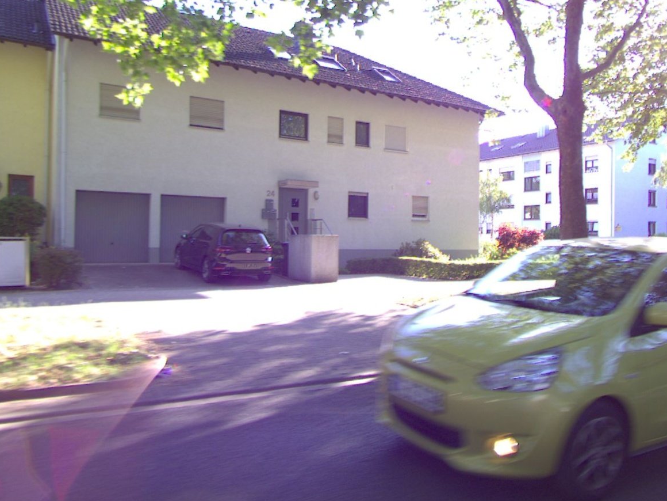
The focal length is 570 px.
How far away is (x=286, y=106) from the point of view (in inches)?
808

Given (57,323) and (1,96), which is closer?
(57,323)

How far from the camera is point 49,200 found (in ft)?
56.9

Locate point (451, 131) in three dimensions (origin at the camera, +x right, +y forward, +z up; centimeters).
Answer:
(522, 2461, 503)

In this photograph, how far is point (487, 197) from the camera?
129ft

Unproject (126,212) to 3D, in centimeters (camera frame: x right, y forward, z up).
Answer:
(-653, 1815, 117)

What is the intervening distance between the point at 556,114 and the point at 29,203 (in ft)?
46.0

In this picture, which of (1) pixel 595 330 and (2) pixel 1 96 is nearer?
(1) pixel 595 330

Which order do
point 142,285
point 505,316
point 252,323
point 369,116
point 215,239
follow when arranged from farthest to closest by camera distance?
point 369,116, point 215,239, point 142,285, point 252,323, point 505,316

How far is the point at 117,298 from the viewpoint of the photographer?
10.3m

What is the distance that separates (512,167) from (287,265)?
46732mm

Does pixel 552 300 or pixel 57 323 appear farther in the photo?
pixel 57 323

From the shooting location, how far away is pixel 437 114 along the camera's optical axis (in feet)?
79.4

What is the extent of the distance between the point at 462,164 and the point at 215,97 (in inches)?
446

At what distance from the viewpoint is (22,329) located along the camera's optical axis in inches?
262

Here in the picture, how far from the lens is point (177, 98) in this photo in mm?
18546

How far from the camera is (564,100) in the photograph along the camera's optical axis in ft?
36.1

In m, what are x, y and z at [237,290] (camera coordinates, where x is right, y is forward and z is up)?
(-1.99, 11.94, -0.80)

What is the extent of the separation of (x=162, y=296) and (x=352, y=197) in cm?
1253

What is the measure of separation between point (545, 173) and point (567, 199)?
153ft

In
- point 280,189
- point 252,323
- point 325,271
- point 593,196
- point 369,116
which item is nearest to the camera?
point 252,323

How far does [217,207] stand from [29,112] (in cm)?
635

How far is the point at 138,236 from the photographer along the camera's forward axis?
18.4 m
